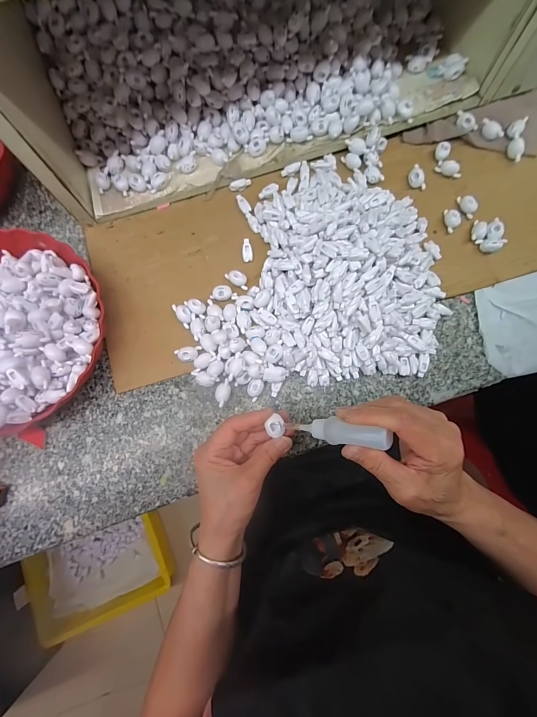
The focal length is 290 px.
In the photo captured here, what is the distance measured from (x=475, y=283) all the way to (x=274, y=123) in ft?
1.117

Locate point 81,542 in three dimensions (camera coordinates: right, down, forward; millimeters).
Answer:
(-644, 631, 1008)

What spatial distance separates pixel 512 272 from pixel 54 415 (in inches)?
24.18

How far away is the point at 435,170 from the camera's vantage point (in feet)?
1.363

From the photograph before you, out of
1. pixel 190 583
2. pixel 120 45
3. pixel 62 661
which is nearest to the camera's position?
pixel 190 583

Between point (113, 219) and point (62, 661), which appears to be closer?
point (113, 219)

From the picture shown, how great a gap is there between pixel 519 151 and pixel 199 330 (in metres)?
0.498

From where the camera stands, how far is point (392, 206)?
37.6 cm

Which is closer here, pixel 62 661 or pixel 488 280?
pixel 488 280

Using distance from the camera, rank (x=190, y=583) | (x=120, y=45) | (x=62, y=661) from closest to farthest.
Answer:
(x=190, y=583) → (x=120, y=45) → (x=62, y=661)

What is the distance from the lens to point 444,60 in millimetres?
414

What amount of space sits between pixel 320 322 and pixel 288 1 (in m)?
0.416

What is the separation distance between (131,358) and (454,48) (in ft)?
2.039

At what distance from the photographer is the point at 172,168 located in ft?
1.328

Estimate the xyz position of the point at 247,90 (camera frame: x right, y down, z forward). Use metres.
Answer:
(-0.027, -0.346, 0.379)

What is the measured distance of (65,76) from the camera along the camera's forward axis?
37.6 centimetres

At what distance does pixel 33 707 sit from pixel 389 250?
1.710m

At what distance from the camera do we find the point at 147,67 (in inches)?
14.52

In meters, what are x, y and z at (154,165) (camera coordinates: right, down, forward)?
(-0.155, -0.261, 0.397)

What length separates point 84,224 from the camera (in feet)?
1.308

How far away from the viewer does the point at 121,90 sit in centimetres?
36.9

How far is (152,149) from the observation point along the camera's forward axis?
0.392m
